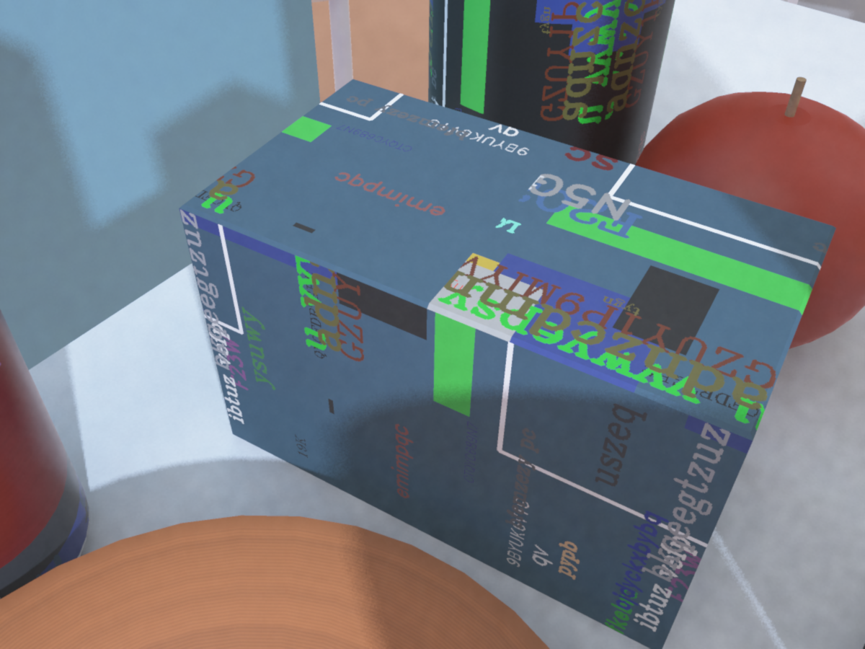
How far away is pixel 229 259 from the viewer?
0.600 feet

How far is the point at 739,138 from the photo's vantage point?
22.0 cm

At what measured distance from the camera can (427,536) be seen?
21.2 centimetres

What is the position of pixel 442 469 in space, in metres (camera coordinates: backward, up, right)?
(-0.190, -0.032, 0.002)

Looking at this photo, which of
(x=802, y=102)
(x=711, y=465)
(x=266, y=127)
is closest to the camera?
(x=711, y=465)

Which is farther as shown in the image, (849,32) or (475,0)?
(849,32)

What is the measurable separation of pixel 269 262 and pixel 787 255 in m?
0.105

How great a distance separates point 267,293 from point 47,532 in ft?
0.234

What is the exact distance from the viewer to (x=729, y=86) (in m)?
0.379

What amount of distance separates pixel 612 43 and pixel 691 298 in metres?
0.104

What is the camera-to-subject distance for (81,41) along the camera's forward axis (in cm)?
53.0

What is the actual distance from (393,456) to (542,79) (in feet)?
0.380

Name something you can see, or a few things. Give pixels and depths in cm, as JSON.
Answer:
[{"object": "box", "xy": [502, 339], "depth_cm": 15.4}]

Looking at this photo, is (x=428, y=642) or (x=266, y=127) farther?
(x=266, y=127)

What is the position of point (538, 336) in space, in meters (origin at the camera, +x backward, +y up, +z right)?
(-0.153, -0.002, 0.019)

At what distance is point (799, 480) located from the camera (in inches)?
8.88

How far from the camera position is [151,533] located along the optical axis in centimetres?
18.8

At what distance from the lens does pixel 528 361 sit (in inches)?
6.05
